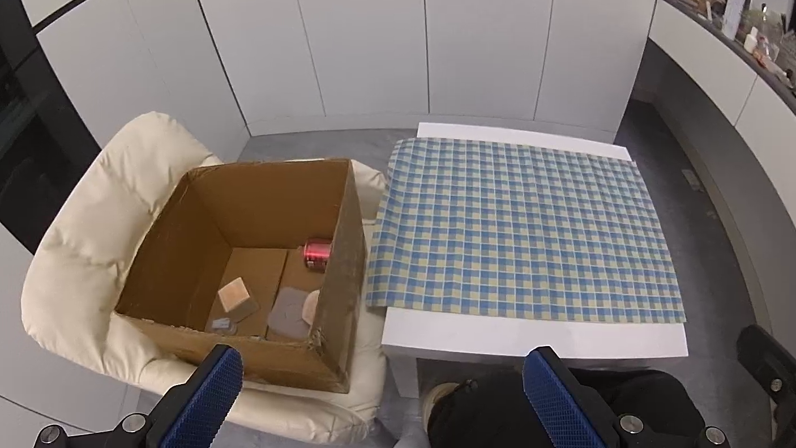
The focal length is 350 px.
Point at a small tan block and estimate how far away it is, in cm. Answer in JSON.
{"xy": [237, 302], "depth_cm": 55.5}
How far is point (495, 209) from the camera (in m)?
0.63
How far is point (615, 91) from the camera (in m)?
1.14
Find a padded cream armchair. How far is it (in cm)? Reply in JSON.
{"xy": [111, 225], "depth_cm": 48.6}
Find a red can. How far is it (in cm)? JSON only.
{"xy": [316, 253], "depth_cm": 59.7}
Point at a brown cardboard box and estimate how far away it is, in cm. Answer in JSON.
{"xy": [240, 220], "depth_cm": 60.9}
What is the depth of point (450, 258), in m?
0.58
